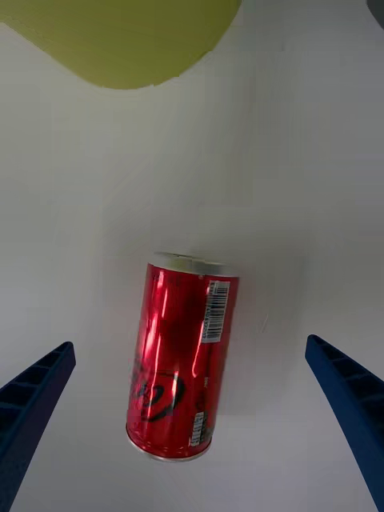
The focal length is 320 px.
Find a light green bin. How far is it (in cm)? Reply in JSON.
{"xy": [119, 41], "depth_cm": 19.3}
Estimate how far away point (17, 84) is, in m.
0.235
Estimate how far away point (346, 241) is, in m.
0.187
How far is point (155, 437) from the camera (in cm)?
16.1
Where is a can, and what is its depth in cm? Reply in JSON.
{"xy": [183, 356], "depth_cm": 15.9}
